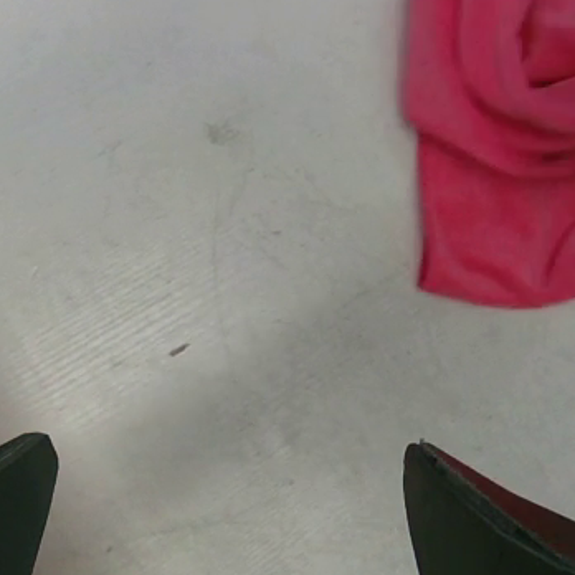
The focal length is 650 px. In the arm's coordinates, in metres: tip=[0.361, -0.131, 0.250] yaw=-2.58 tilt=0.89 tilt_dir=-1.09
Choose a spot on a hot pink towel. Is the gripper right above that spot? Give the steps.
Hot pink towel: at (560, 161)
Spot straight below the gripper: (205, 410)
Gap right in the picture ≈ 0.213 m
Gap up in the picture ≈ 0.151 m
Picture right, in the arm's axes = (cos(yaw), sin(yaw)) = (cos(-2.58), sin(-2.58)) = (-0.846, -0.533)
Picture up, in the arm's axes = (-sin(yaw), cos(yaw)) = (0.533, -0.846)
Move = gap right × picture right + gap up × picture up = 0.213 × (-0.846, -0.533) + 0.151 × (0.533, -0.846) = (-0.100, -0.241) m
Goal = tip + move = (0.361, -0.131) + (-0.100, -0.241) = (0.261, -0.372) m
Length of the move = √((-0.100)² + (-0.241)²) = 0.261 m
Lined up (within 0.02 m)? 0.261 ≥ 0.02, so no
